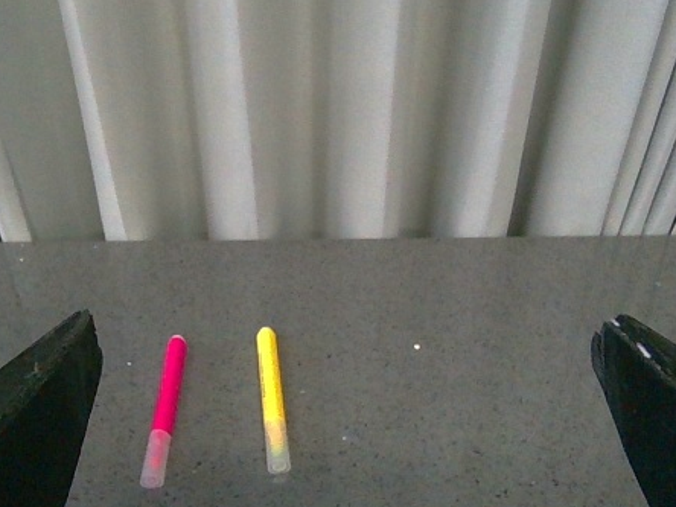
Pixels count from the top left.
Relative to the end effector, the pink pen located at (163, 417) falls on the left.
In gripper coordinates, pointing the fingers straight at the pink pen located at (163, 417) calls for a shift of 9.8 centimeters left and 28.4 centimeters down.
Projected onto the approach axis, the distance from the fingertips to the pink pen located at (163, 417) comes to 21.9 centimeters.
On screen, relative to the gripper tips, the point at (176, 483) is lower.
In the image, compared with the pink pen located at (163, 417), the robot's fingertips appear higher.
